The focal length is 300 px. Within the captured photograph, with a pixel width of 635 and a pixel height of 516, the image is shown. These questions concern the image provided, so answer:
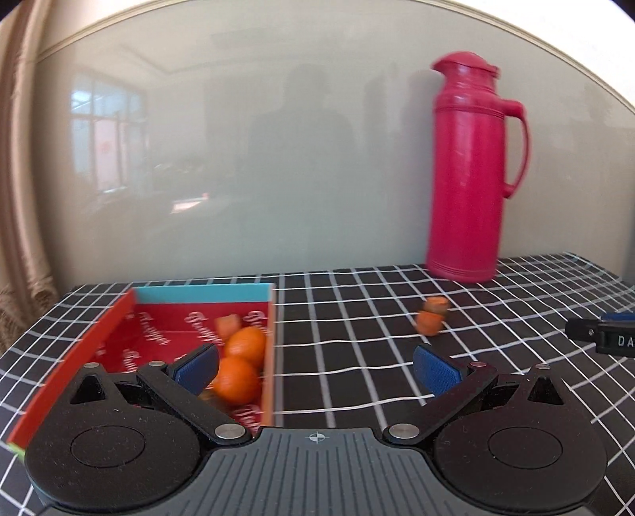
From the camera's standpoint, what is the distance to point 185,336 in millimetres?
302

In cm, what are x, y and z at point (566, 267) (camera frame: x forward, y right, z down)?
(47.5, 54.2, -1.6)

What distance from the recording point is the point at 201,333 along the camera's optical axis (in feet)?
1.013

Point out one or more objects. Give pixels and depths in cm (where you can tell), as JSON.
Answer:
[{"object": "curtain", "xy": [20, 198]}, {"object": "red cardboard box", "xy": [83, 345], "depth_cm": 18.6}]

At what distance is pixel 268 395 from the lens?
0.158m

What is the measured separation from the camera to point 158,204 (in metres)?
0.459

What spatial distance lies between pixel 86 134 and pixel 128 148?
0.114 m

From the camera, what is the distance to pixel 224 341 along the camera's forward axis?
0.282 m

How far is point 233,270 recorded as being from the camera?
1.690ft

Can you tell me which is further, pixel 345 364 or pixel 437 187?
pixel 437 187

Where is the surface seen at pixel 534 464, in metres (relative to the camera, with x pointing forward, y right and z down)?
(0.040, 0.045, 0.040)

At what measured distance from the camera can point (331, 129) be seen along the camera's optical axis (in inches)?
17.65

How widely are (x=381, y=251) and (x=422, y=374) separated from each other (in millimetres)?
422

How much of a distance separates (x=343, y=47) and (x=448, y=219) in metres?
0.341

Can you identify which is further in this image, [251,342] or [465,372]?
[251,342]

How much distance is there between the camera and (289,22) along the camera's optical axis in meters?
0.368

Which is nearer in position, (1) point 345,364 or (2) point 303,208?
(1) point 345,364

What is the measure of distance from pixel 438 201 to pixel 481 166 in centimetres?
9.4
